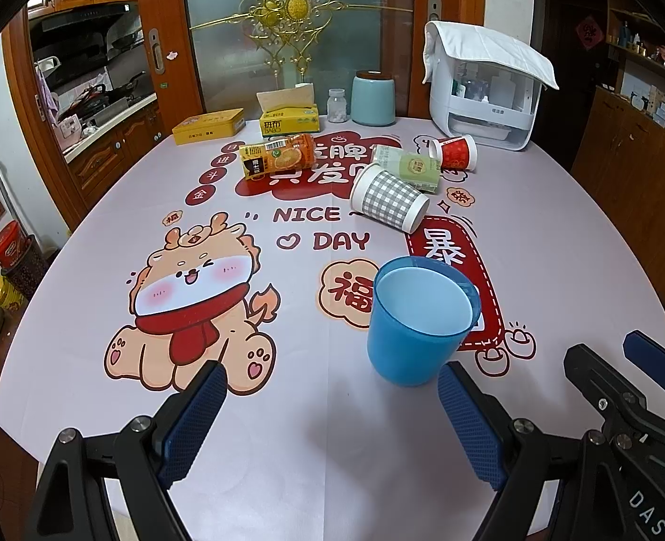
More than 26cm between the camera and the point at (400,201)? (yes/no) Yes.
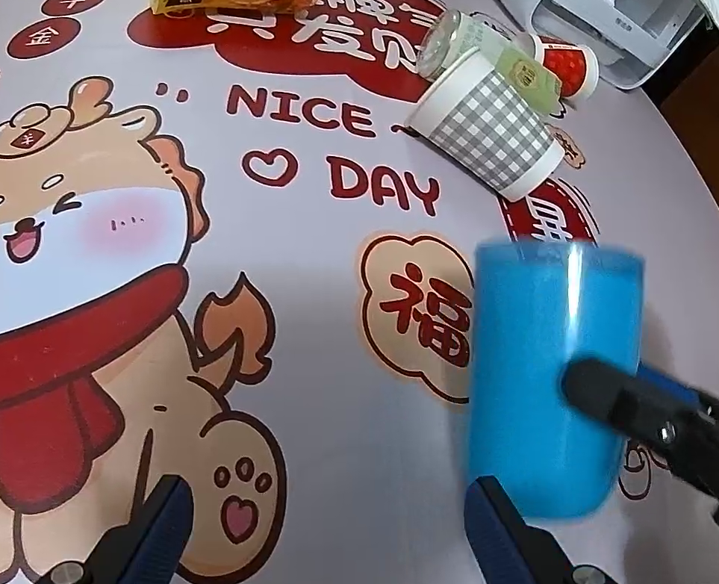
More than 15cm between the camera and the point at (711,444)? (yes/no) No.
